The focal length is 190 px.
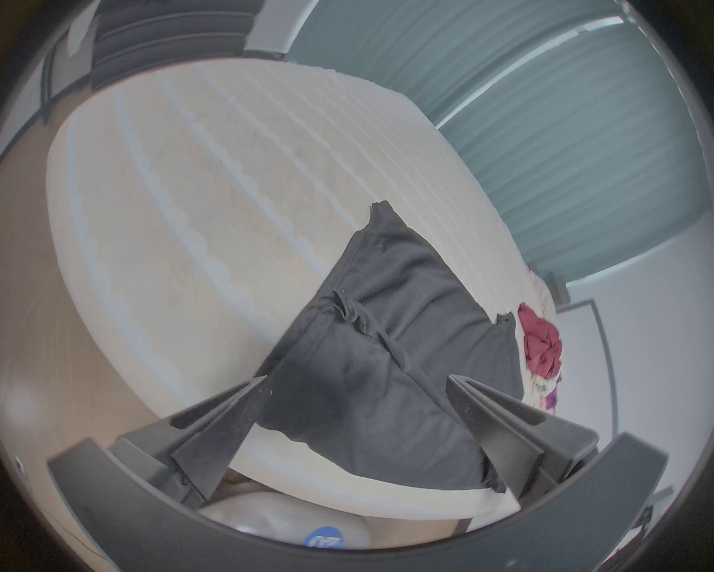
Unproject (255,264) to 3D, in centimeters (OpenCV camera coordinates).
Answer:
(-8.5, -1.8, 15.2)

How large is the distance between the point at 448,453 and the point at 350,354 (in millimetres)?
218

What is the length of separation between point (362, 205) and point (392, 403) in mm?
247

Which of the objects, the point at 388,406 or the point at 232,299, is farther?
the point at 388,406

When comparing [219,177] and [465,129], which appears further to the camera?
[465,129]

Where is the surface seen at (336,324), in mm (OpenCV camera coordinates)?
(-18, 36, 173)

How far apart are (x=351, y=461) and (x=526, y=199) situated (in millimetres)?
1827

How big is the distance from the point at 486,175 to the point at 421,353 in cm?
159.6

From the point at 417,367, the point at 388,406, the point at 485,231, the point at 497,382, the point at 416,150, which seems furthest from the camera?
the point at 485,231

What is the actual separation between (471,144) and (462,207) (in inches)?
41.96

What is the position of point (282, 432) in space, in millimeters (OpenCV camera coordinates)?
(-55, 109, 117)

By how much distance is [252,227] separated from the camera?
159 millimetres

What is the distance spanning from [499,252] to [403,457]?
2.605 feet

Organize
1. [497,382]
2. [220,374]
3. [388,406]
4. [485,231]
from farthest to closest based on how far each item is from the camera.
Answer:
[485,231] → [497,382] → [388,406] → [220,374]

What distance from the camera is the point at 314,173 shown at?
225 mm

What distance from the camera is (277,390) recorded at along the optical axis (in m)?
0.126

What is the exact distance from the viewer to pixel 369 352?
7.17 inches

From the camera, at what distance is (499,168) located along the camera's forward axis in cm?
108.2

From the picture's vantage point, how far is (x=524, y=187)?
3.488 ft

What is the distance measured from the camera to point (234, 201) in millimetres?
155

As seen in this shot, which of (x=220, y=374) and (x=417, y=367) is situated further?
(x=417, y=367)

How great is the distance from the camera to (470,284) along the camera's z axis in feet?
1.258

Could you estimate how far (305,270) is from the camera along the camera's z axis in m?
0.178
